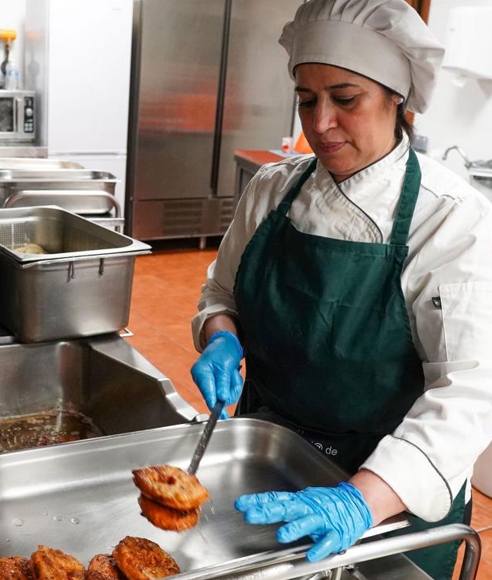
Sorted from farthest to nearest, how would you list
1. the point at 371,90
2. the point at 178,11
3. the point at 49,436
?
the point at 178,11, the point at 49,436, the point at 371,90

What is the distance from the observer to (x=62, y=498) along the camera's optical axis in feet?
3.87

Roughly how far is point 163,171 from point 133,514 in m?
5.04

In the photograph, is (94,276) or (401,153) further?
(94,276)

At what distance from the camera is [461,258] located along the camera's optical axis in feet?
4.18

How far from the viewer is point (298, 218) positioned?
156 centimetres

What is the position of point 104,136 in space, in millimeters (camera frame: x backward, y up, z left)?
(-5624, 1191, 1098)

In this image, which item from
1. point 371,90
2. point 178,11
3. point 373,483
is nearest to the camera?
point 373,483

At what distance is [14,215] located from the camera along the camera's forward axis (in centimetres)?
218

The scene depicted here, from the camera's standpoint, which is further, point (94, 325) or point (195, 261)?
point (195, 261)

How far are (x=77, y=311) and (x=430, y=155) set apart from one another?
3.36m

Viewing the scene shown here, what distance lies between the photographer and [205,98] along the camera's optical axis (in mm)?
6012

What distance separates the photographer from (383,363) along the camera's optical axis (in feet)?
4.54

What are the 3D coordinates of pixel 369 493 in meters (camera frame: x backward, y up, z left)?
(-1.13, -0.32, -0.19)

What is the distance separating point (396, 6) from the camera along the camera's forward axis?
1331 mm

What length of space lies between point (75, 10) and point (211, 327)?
4282 mm

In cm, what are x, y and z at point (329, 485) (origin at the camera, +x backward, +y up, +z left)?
(-121, -33, -14)

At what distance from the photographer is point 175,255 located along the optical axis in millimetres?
6268

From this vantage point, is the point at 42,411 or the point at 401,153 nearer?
the point at 401,153

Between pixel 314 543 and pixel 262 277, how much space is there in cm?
70

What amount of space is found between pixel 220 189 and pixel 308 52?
5018 millimetres

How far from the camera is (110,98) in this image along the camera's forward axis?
5.56 metres

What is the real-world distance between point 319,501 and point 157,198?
5189 millimetres
